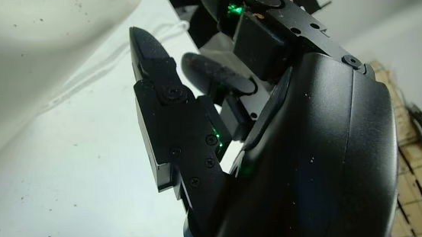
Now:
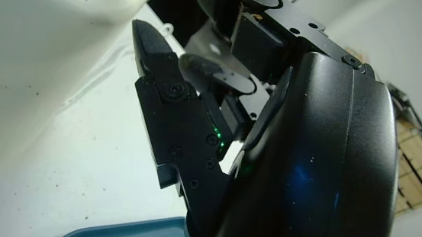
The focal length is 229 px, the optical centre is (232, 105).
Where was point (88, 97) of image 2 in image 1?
[78, 97]
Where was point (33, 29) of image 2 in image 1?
out of view
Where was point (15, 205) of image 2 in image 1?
out of view
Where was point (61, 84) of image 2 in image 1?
[8, 109]
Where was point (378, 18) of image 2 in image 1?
[412, 34]
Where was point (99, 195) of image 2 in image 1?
[69, 211]
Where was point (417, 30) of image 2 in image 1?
out of view
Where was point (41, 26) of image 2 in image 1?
out of view
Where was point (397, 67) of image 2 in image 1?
out of view
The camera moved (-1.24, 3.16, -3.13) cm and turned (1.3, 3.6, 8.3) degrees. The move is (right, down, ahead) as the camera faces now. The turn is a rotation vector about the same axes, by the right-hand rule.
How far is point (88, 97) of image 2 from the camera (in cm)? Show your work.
Same point in image 1: (78, 97)
Lens distortion: small
With the camera's turn undone = (78, 97) rotated by (-1.3, -3.6, -8.3) degrees = (57, 126)
Disparity in x = 57 − 88 = -31 px
Pixels from centre = 57 − 232 = -175 px
Depth = (focal length × move right − pixels from centre × move ahead) ÷ disparity = (229 × (-1.24) − (-175) × (-3.13)) ÷ (-31) = (-283.96 − 547.75) ÷ (-31) = -831.71 ÷ (-31) = 26.8 cm
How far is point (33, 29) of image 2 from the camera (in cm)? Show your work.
Same point in image 1: out of view, so can't triangulate
Estimated depth ≈ 9.2 cm
